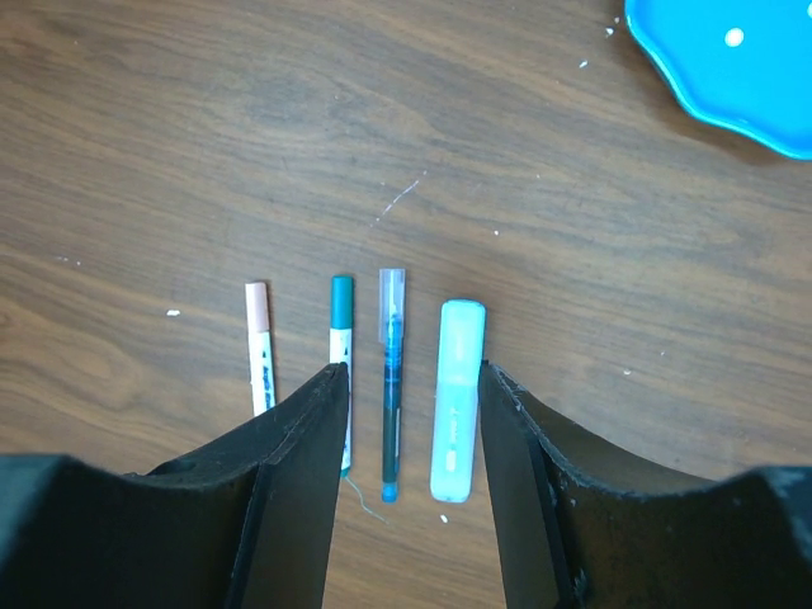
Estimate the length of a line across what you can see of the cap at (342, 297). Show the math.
True size ≈ 3.1 cm
Opposite edges: (342, 275), (342, 329)
Size in the image = 329 - 275 = 54 px
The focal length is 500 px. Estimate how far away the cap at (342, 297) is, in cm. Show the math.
Distance from the camera = focal length · true size / size in the image = 500 · 3.1 / 54 = 28.7 cm
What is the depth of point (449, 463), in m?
0.283
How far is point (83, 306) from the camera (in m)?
0.326
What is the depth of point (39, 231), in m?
0.324
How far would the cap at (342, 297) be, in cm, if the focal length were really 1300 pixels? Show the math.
Distance from the camera = focal length · true size / size in the image = 1300 · 3.1 / 54 = 74.6 cm
